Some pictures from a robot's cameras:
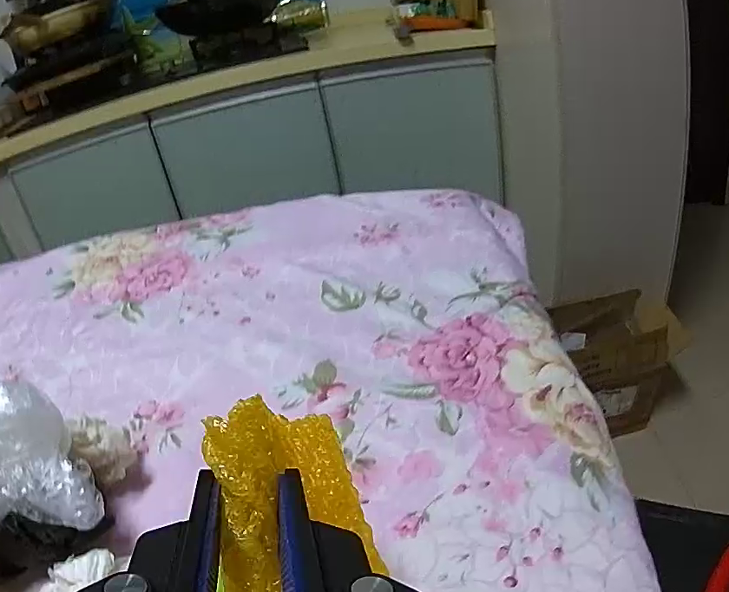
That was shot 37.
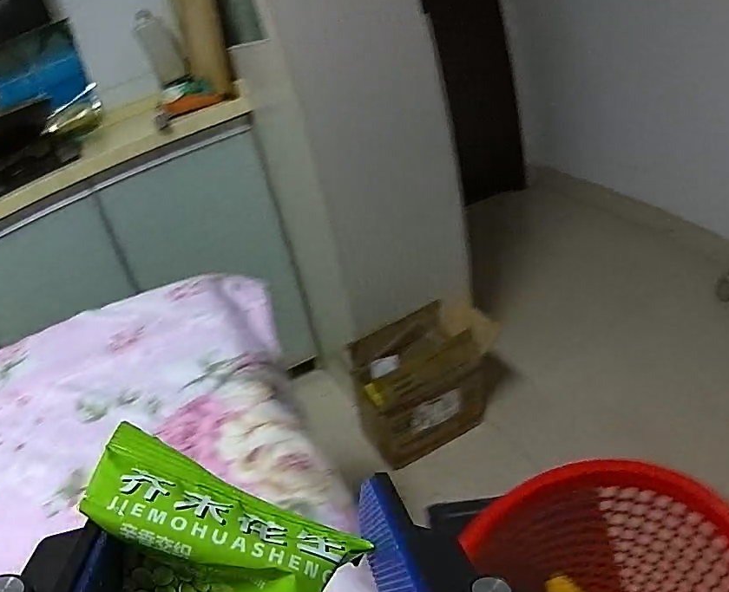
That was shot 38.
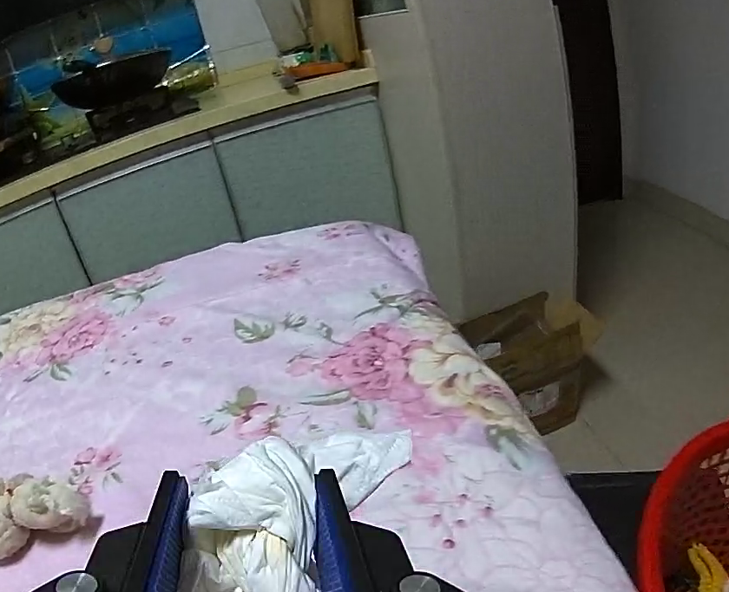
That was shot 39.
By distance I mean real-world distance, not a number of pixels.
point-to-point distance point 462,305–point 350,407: 85.7 cm
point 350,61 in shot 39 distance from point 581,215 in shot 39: 139.4 cm
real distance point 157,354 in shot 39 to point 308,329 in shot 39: 12.5 cm
